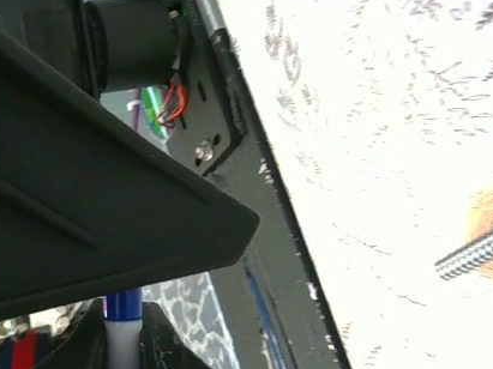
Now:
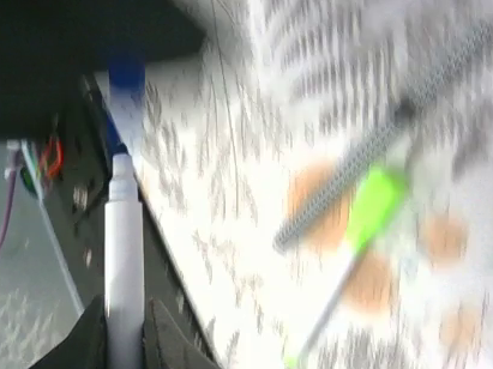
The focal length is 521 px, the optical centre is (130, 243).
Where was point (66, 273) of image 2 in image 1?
hidden
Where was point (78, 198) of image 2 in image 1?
[202, 153]
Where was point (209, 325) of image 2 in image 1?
[346, 327]
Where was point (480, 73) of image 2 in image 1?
out of view
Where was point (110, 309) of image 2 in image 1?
moved
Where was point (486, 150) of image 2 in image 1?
out of view
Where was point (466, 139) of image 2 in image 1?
out of view
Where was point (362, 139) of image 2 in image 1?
out of view
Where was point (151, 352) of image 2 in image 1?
on the gripper
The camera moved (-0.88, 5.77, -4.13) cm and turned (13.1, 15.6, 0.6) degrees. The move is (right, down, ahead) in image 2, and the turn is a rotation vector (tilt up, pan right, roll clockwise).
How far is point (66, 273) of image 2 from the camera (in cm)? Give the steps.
In image 1: hidden, so can't triangulate
Depth ≈ 45.8 cm
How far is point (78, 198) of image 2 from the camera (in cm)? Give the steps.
In image 1: (202, 153)
Lens distortion: small
With the camera's turn undone = (202, 153) rotated by (-13.1, -15.6, -0.6) degrees = (58, 274)
Shift in y = 274 - 198 = 76 px
Pixels from centre = 274 - 243 = 31 px
Depth = (focal length · move down - pixels from centre · move ahead) / shift = (521 · 5.77 - 31 · (-4.13)) / 76 = (3006.17 - (-128.03)) / 76 = 3134.2 / 76 = 41.2 cm
